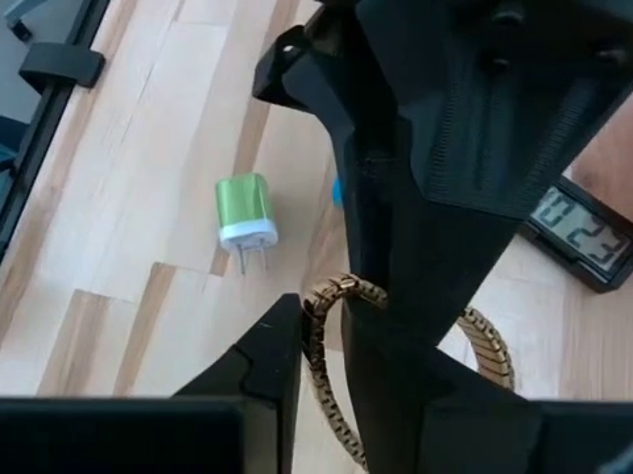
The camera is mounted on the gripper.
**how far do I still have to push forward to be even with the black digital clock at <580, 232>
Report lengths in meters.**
0.105

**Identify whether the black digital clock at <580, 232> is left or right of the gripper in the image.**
right

